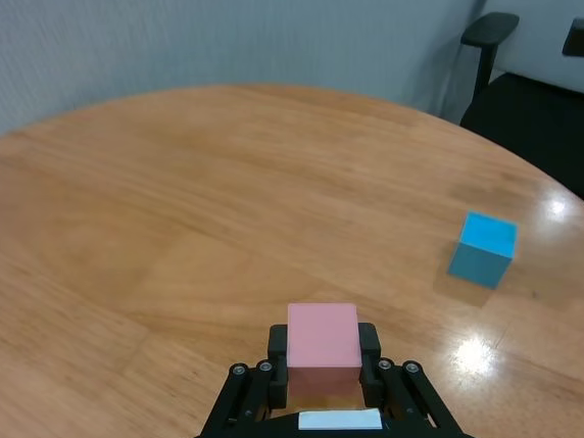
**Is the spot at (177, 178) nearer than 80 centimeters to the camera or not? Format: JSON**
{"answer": true}

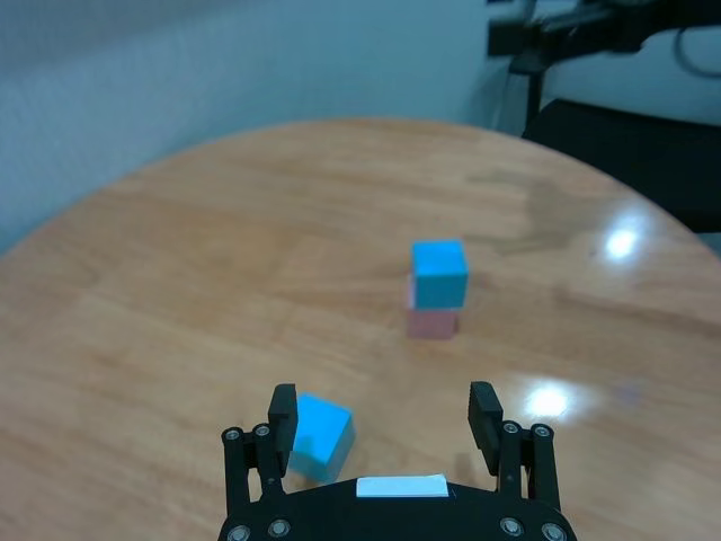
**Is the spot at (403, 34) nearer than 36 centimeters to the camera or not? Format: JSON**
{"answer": false}

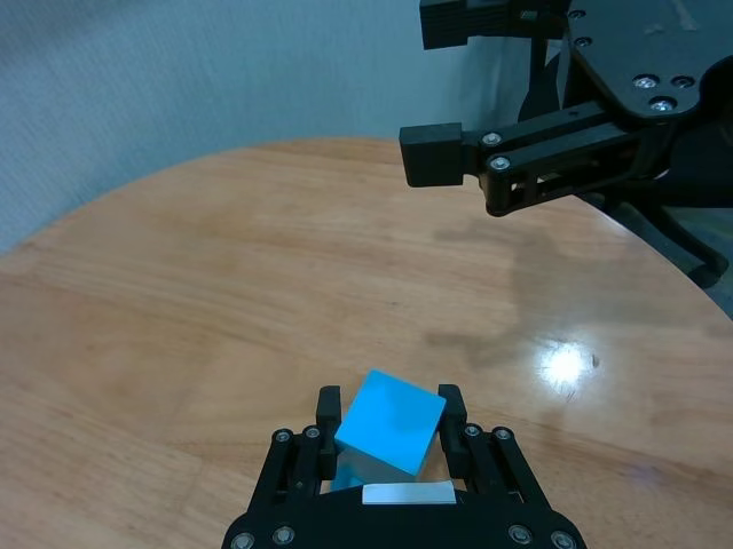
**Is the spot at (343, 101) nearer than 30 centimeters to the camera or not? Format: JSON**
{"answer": false}

